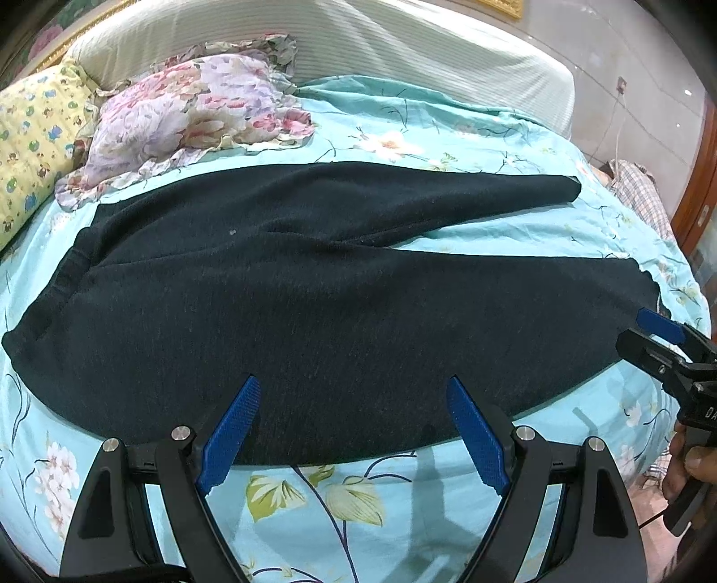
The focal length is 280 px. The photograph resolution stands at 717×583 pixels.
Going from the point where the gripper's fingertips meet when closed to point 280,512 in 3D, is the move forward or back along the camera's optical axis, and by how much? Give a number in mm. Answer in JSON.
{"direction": "back", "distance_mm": 28}

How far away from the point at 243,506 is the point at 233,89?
512 millimetres

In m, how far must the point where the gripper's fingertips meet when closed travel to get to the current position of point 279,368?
0.04

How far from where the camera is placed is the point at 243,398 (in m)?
0.10

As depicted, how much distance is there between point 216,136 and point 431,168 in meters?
0.33

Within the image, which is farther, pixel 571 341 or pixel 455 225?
pixel 455 225

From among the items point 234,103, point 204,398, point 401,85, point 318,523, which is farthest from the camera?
point 401,85

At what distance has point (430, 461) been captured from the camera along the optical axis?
0.12 meters

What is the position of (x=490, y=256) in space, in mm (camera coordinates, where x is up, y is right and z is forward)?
(38, 118, 215)

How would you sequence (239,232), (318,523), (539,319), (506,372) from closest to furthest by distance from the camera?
(318,523) → (506,372) → (539,319) → (239,232)

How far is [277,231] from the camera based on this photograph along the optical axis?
0.21 meters

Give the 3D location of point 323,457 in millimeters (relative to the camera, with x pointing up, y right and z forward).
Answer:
(-78, -15, 123)

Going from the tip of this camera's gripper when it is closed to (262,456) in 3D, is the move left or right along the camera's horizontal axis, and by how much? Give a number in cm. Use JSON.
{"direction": "left", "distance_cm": 4.6}

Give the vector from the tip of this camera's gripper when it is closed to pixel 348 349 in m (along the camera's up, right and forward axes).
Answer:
(0.007, -0.002, 0.027)

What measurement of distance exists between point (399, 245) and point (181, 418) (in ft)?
0.69

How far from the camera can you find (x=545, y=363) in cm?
15.3

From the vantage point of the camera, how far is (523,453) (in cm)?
6.1

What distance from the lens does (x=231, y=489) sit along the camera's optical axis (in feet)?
0.35

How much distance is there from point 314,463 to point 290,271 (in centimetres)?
12.2

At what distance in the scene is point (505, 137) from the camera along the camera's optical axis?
0.49 meters

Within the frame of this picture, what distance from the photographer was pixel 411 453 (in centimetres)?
12.6

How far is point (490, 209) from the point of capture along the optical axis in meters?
0.27

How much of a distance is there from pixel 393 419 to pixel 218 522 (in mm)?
109

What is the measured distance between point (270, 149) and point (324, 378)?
1.093 feet

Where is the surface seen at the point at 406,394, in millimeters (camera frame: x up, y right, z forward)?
(-51, 30, 144)

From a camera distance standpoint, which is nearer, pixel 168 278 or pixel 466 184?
pixel 168 278

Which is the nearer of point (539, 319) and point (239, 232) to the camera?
point (539, 319)
